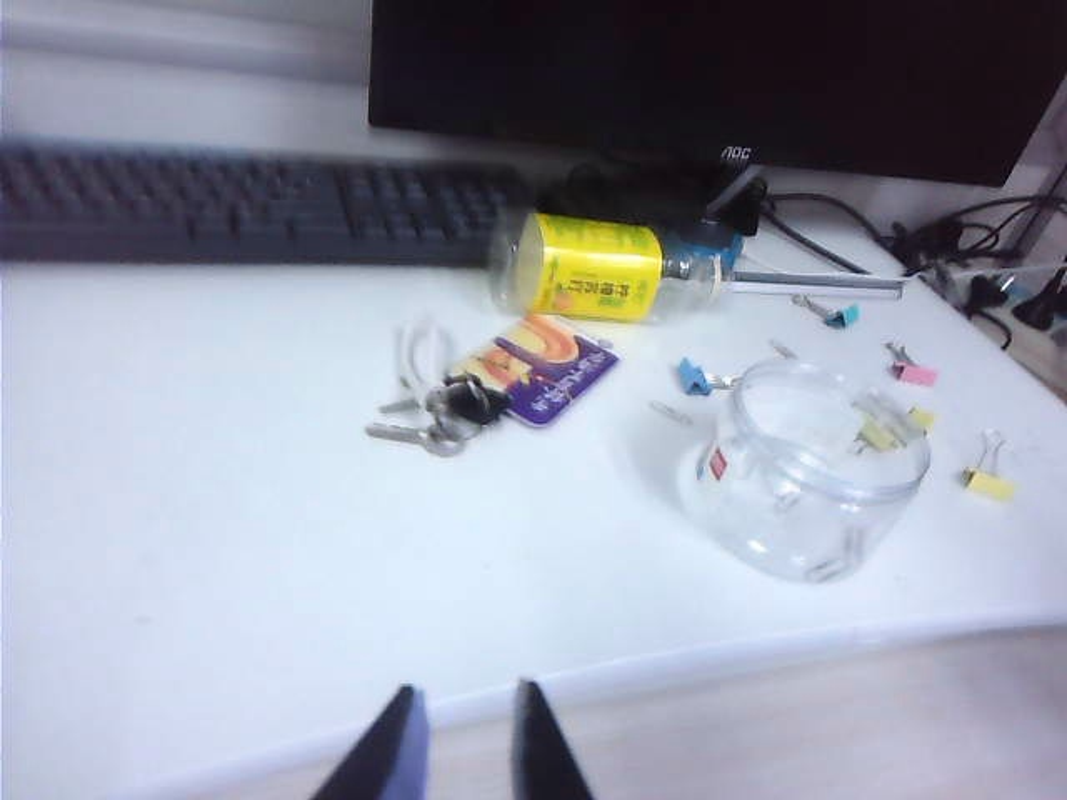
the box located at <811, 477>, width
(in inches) Just about 4.0 in.
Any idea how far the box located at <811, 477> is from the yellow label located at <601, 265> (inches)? Roughly 8.1 in.
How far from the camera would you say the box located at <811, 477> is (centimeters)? That's 34.7 cm.
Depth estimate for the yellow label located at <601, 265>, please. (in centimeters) Looks like 48.8 cm.
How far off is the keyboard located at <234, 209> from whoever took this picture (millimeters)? Around 492 mm.
